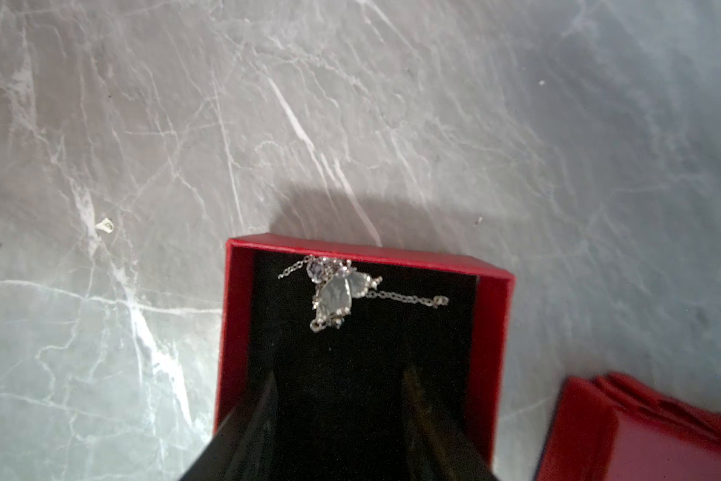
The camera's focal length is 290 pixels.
Getting the red lid at (646, 434) to the open red box at (497, 323) means moving it which way on screen, right or left? Answer: Left.
With the red lid at (646, 434) as the fixed target, is the open red box at (497, 323) moved down or up in the image? Answer: Down.
